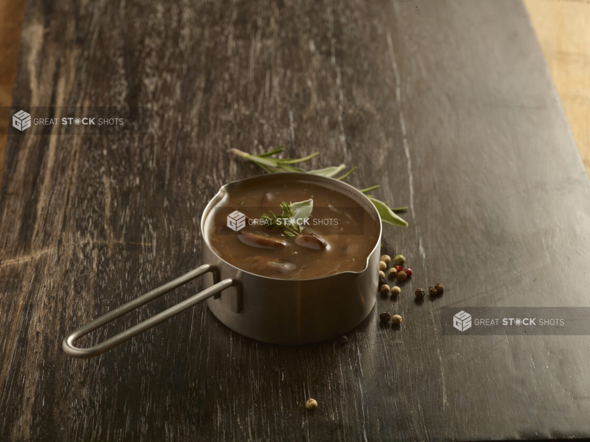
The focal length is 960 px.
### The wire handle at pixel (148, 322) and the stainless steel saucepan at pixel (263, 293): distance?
5.9 cm

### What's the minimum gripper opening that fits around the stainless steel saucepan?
8.1 cm

